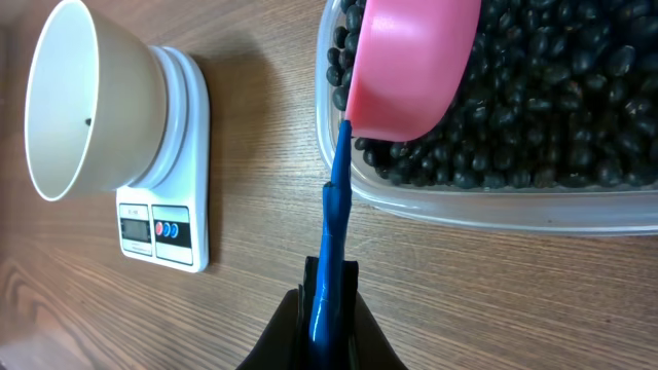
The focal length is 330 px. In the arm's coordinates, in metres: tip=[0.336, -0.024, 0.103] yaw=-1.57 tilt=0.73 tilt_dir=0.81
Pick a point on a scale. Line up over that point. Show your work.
Scale: pixel (162, 200)
Going straight down, the gripper lands at: (437, 254)
Gap right in the image ≈ -0.256 m
Gap up in the image ≈ 0.029 m
Image right, in the arm's axes = (cos(yaw), sin(yaw)) = (cos(-1.57), sin(-1.57)) = (0.001, -1.000)
Image up, in the arm's axes = (-sin(yaw), cos(yaw)) = (1.000, 0.001)
Move = gap right × image right + gap up × image up = -0.256 × (0.001, -1.000) + 0.029 × (1.000, 0.001) = (0.029, 0.256) m
Target = tip + move = (0.336, -0.024) + (0.029, 0.256) = (0.365, 0.232) m
Distance to move = √(0.029² + 0.256²) = 0.258 m
Lined up already (within 0.02 m)? 0.258 ≥ 0.02, so no
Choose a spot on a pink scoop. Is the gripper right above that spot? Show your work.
Pink scoop: pixel (416, 36)
Going straight down, the gripper lands at: (437, 254)
Gap right in the image ≈ 0.020 m, ignoring height (the point only appears left of the landing spot because of the viewpoint)
Gap up in the image ≈ 0.082 m
Image right, in the arm's axes = (cos(yaw), sin(yaw)) = (cos(-1.57), sin(-1.57)) = (0.001, -1.000)
Image up, in the arm's axes = (-sin(yaw), cos(yaw)) = (1.000, 0.001)
Move = gap right × image right + gap up × image up = 0.020 × (0.001, -1.000) + 0.082 × (1.000, 0.001) = (0.082, -0.020) m
Target = tip + move = (0.336, -0.024) + (0.082, -0.020) = (0.418, -0.044) m
Distance to move = √(0.082² + (-0.020)²) = 0.084 m
Lined up (within 0.02 m)? 0.084 ≥ 0.02, so no
